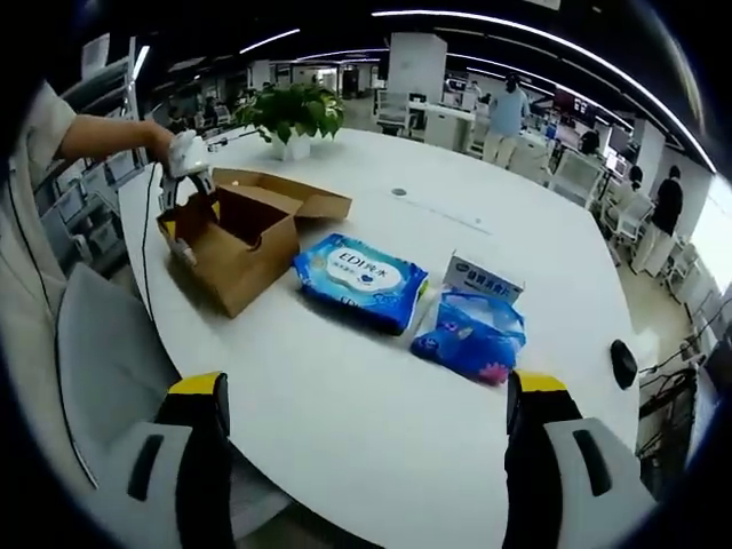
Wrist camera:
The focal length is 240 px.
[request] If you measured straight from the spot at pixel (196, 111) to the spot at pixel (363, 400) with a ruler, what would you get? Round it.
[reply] 687 centimetres.
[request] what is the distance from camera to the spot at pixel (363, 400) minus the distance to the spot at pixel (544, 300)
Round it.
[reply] -11 centimetres.
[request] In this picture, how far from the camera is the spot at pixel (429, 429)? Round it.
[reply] 22 centimetres.
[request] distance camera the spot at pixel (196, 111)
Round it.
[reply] 383 centimetres.
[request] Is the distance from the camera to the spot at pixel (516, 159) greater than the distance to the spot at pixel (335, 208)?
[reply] Yes.
